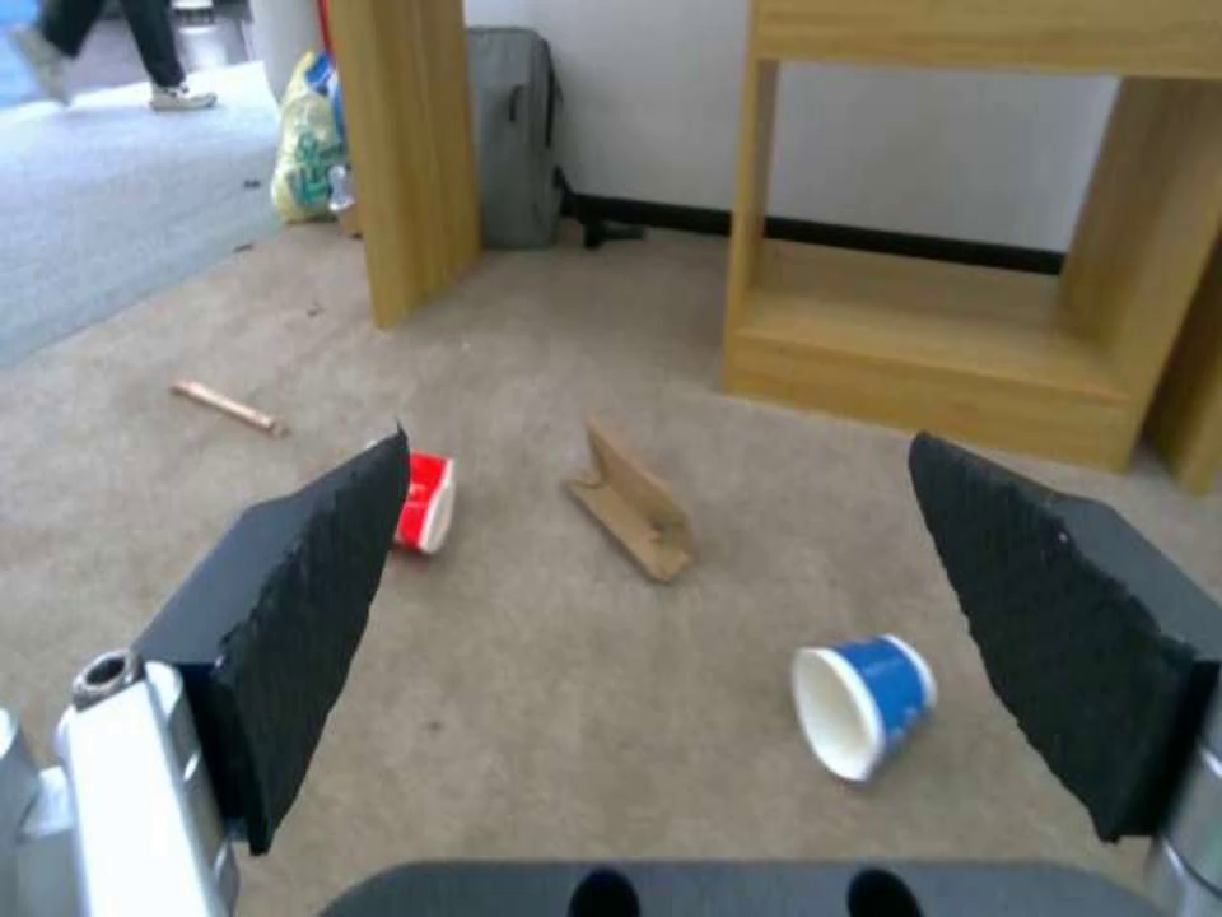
- How long do you think the blue paper cup at (863, 692) is? Report lengths in centimeters. Just the number.
= 12.7
